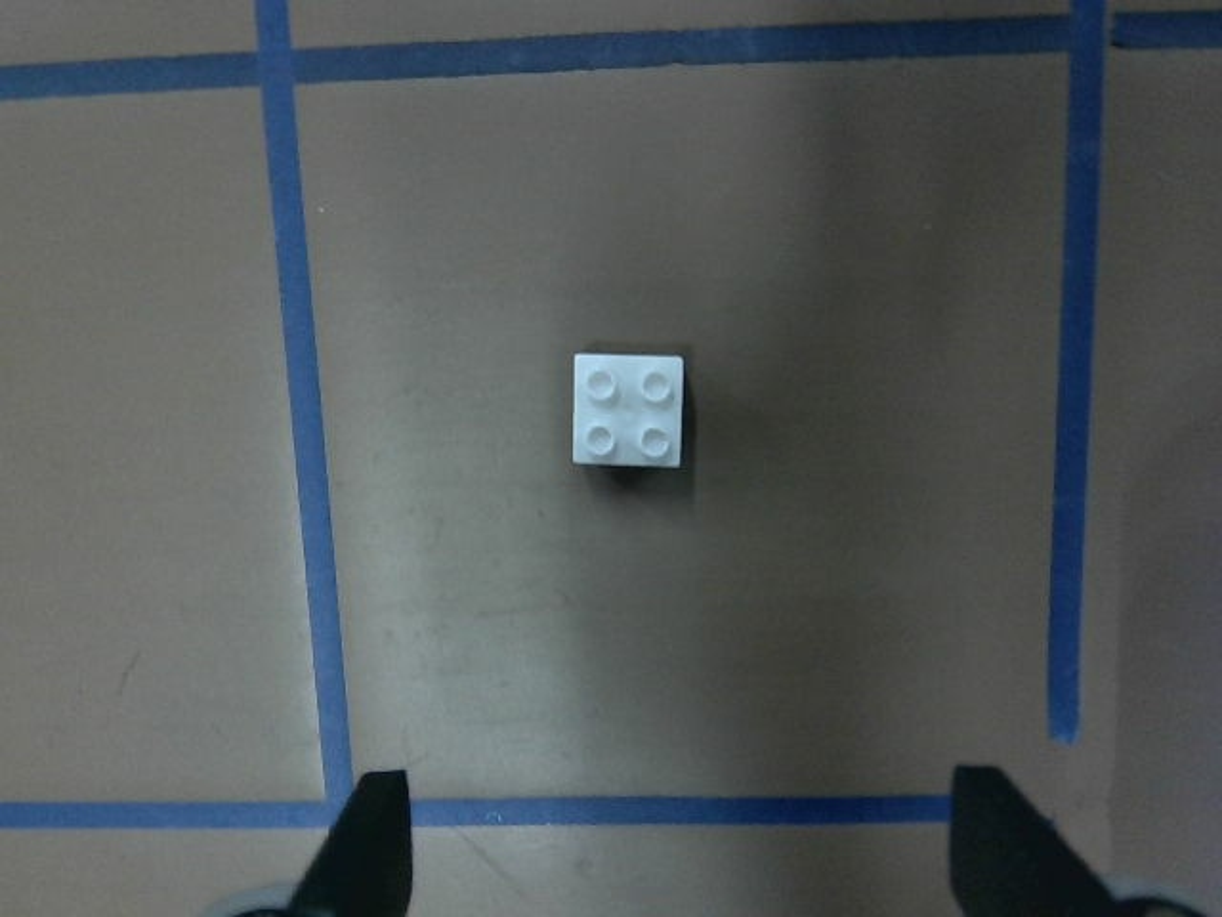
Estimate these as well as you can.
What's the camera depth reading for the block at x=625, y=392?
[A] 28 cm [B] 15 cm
A
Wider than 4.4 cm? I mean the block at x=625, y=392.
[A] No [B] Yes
A
